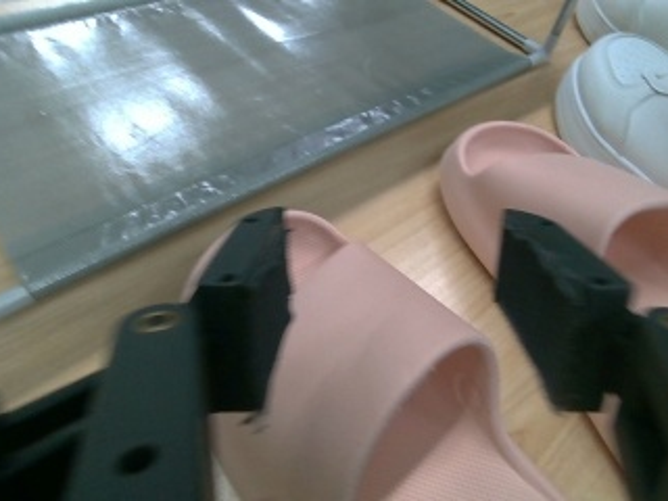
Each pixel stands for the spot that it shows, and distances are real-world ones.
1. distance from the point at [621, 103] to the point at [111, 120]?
~35.0cm
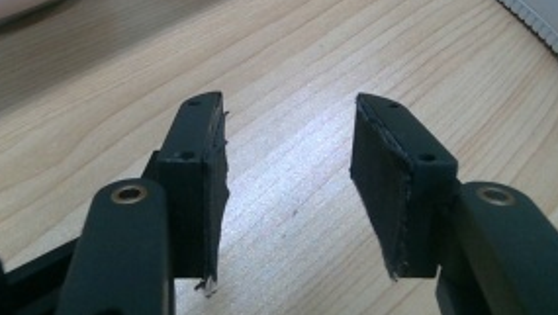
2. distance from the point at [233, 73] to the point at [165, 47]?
~3.3cm
